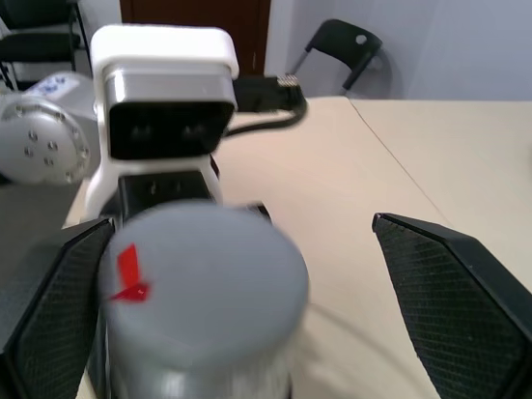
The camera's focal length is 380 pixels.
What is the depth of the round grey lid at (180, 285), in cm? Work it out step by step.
True size ≈ 4.5 cm
Edges: (99, 285), (307, 285)
Apparent size = 307 - 99 = 208 px
Distance = focal length * true size / apparent size = 380 * 4.5 / 208 = 8.2 cm
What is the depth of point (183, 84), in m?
0.12
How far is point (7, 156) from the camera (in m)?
0.22
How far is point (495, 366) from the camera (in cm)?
6.1
